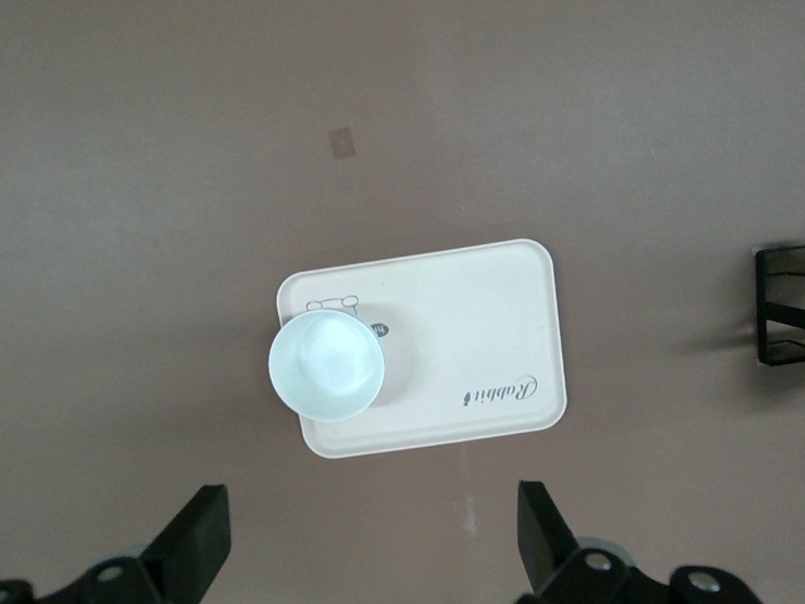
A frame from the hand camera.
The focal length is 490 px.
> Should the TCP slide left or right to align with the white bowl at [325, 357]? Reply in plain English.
Left, that's it.
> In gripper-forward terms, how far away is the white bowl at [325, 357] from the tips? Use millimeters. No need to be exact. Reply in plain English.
Approx. 372mm.
